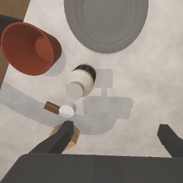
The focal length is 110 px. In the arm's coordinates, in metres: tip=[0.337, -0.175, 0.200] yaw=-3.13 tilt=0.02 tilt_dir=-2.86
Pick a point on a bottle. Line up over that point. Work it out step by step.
Bottle: at (80, 81)
Going straight down, the gripper lands at: (110, 75)
Gap right in the image ≈ -0.059 m
Gap up in the image ≈ 0.016 m, after correcting for the viewing angle (in raw pixels, the point is below the landing spot)
Image right, in the arm's axes = (cos(yaw), sin(yaw)) = (cos(-3.13), sin(-3.13)) = (-1.000, -0.012)
Image up, in the arm's axes = (-sin(yaw), cos(yaw)) = (0.012, -1.000)
Move = gap right × image right + gap up × image up = -0.059 × (-1.000, -0.012) + 0.016 × (0.012, -1.000) = (0.059, -0.015) m
Target = tip + move = (0.337, -0.175) + (0.059, -0.015) = (0.396, -0.190) m
Distance to move = √(0.059² + (-0.015)²) = 0.061 m
Already lined up (within 0.02 m)? 0.061 ≥ 0.02, so no
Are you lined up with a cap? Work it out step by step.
Cap: at (67, 109)
Going straight down, the gripper lands at: (110, 75)
Gap right in the image ≈ -0.117 m
Gap up in the image ≈ -0.094 m
Image right, in the arm's axes = (cos(yaw), sin(yaw)) = (cos(-3.13), sin(-3.13)) = (-1.000, -0.012)
Image up, in the arm's axes = (-sin(yaw), cos(yaw)) = (0.012, -1.000)
Move = gap right × image right + gap up × image up = -0.117 × (-1.000, -0.012) + (-0.094) × (0.012, -1.000) = (0.116, 0.095) m
Target = tip + move = (0.337, -0.175) + (0.116, 0.095) = (0.453, -0.080) m
Distance to move = √(0.116² + 0.095²) = 0.150 m
Lined up (within 0.02 m)? 0.150 ≥ 0.02, so no
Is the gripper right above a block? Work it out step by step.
Block: at (52, 108)
Going straight down, the gripper lands at: (110, 75)
Gap right in the image ≈ -0.166 m
Gap up in the image ≈ -0.096 m
Image right, in the arm's axes = (cos(yaw), sin(yaw)) = (cos(-3.13), sin(-3.13)) = (-1.000, -0.012)
Image up, in the arm's axes = (-sin(yaw), cos(yaw)) = (0.012, -1.000)
Move = gap right × image right + gap up × image up = -0.166 × (-1.000, -0.012) + (-0.096) × (0.012, -1.000) = (0.165, 0.098) m
Target = tip + move = (0.337, -0.175) + (0.165, 0.098) = (0.502, -0.077) m
Distance to move = √(0.165² + 0.098²) = 0.192 m
Lined up (within 0.02 m)? 0.192 ≥ 0.02, so no
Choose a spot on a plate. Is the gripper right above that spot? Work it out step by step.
Plate: at (106, 22)
Going straight down, the gripper lands at: (110, 75)
Gap right in the image ≈ -0.015 m
Gap up in the image ≈ 0.121 m
Image right, in the arm's axes = (cos(yaw), sin(yaw)) = (cos(-3.13), sin(-3.13)) = (-1.000, -0.012)
Image up, in the arm's axes = (-sin(yaw), cos(yaw)) = (0.012, -1.000)
Move = gap right × image right + gap up × image up = -0.015 × (-1.000, -0.012) + 0.121 × (0.012, -1.000) = (0.016, -0.121) m
Target = tip + move = (0.337, -0.175) + (0.016, -0.121) = (0.353, -0.296) m
Distance to move = √(0.016² + (-0.121)²) = 0.122 m
Lined up (within 0.02 m)? 0.122 ≥ 0.02, so no
